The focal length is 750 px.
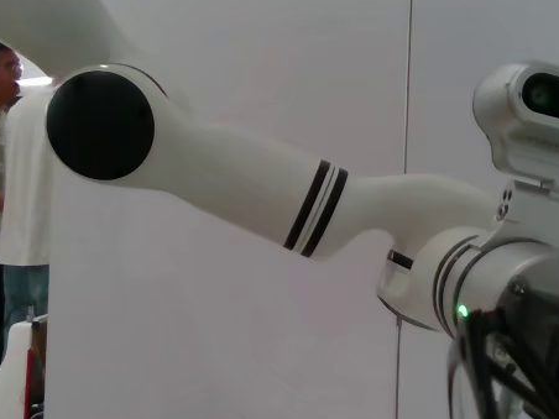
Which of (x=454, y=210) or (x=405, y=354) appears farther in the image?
(x=405, y=354)

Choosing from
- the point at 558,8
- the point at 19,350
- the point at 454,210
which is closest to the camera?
the point at 454,210

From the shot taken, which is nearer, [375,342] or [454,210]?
[454,210]

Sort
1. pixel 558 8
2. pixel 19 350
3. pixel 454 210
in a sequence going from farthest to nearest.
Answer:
pixel 19 350, pixel 558 8, pixel 454 210

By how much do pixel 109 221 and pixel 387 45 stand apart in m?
0.34

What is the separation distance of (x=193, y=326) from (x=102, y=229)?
14.2 centimetres

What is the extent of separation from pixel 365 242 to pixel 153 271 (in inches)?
8.87

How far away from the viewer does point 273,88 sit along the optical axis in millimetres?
756

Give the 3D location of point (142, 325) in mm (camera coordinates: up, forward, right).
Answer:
(-122, 805, -144)

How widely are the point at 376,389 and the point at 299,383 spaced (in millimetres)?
80

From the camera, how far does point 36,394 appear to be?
213.4 centimetres

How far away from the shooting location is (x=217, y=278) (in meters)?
0.80

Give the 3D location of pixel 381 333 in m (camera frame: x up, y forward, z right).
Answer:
(-0.129, 0.784, 0.107)

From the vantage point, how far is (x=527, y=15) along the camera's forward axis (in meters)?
0.73

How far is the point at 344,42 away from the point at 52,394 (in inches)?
18.94

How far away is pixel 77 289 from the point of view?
812 millimetres

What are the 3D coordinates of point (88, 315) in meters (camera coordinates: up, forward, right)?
(-0.112, 0.811, -0.201)

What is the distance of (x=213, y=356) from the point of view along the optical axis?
798 mm

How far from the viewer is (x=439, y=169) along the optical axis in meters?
0.75

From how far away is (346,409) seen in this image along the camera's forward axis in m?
0.79

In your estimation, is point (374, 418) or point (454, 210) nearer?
point (454, 210)

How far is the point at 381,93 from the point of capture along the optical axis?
747mm
